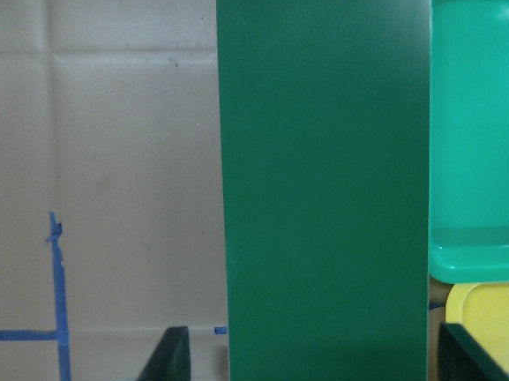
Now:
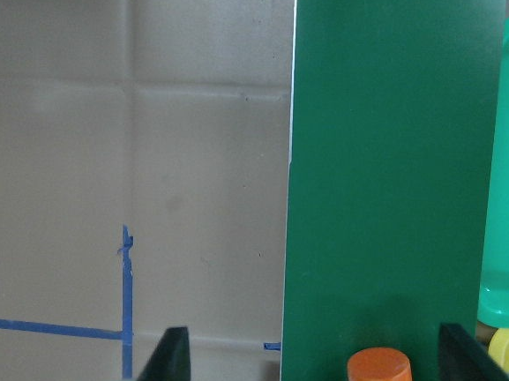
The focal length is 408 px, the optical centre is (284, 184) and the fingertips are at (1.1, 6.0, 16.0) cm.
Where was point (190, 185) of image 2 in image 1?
[122, 162]
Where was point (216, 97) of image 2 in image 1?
[143, 64]
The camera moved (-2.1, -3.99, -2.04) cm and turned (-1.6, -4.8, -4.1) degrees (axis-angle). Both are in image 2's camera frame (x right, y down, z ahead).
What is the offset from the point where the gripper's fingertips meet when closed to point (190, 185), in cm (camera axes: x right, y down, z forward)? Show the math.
Match in image 1: (122, 162)
Lens distortion: small
With the camera's turn undone = (122, 162) rotated by (1.6, 4.8, 4.1) degrees = (162, 141)
Shift in y = 141 − 185 = -44 px
Pixels from centre = 141 − 184 = -43 px
Depth = (focal length × move down − pixels from centre × move ahead) / shift = (408 × (-3.99) − (-43) × (-2.04)) / (-44) = (-1627.92 − 87.72) / (-44) = -1715.64 / (-44) = 39.0 cm
Right of the camera = (x − centre x) × depth / focal length = (190 − 284) × 39.0 / 408 = -9.0 cm
Down from the camera = (y − centre y) × depth / focal length = (185 − 184) × 39.0 / 408 = 0.1 cm
From the fingertips = (right, down, depth) − fingertips = (-9.0, 0.1, 39.0) − (1.1, 6.0, 16.0) = (-10.1, -5.9, 23.0) cm
Between the fingers? no
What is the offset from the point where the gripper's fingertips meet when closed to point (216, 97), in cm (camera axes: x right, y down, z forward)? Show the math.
Match in image 1: (143, 64)
Lens distortion: small
With the camera's turn undone = (143, 64) rotated by (1.6, 4.8, 4.1) degrees = (188, 46)
Shift in y = 46 − 97 = -51 px
Pixels from centre = 46 − 184 = -138 px
Depth = (focal length × move down − pixels from centre × move ahead) / shift = (408 × (-3.99) − (-138) × (-2.04)) / (-51) = (-1627.92 − 281.52) / (-51) = -1909.44 / (-51) = 37.4 cm
Right of the camera = (x − centre x) × depth / focal length = (216 − 284) × 37.4 / 408 = -6.2 cm
Down from the camera = (y − centre y) × depth / focal length = (97 − 184) × 37.4 / 408 = -8.0 cm
From the fingertips = (right, down, depth) − fingertips = (-6.2, -8.0, 37.4) − (1.1, 6.0, 16.0) = (-7.3, -14.0, 21.4) cm
Between the fingers? no
